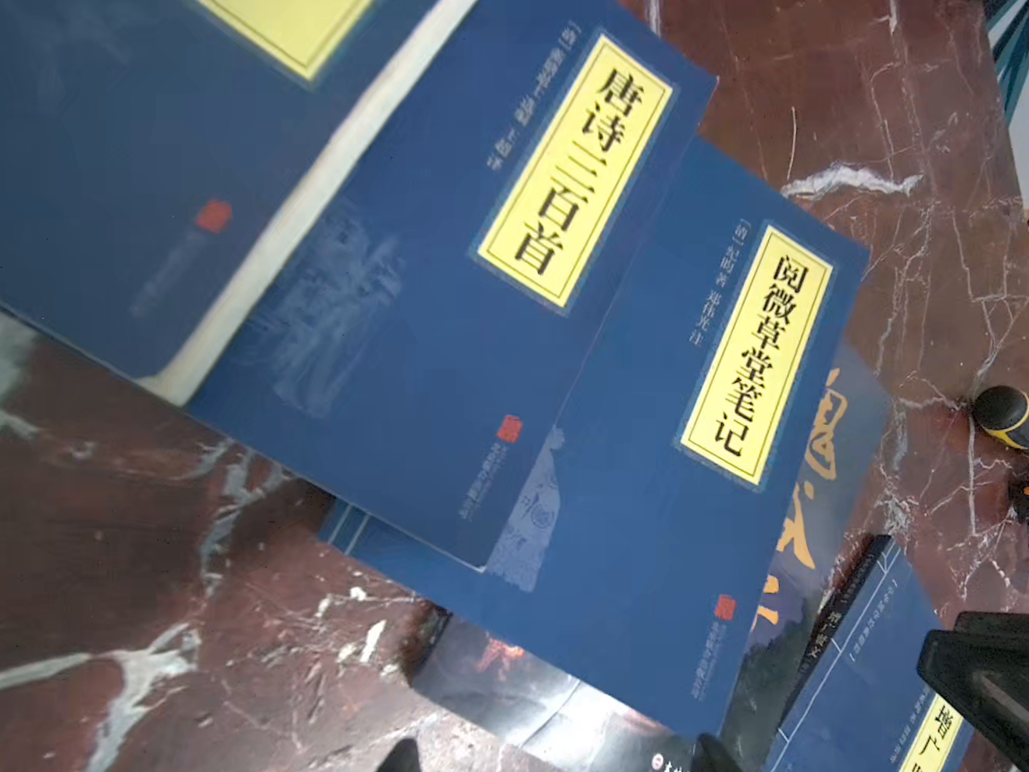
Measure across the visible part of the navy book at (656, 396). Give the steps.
Physical span ≈ 18.5 cm
Opposite edges: (515, 645), (773, 191)
Apparent span = √((773 − 515)² + (645 − 191)²) = 522 px
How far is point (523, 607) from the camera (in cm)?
15.8
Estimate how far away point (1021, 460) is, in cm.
36.6
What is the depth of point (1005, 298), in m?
0.359
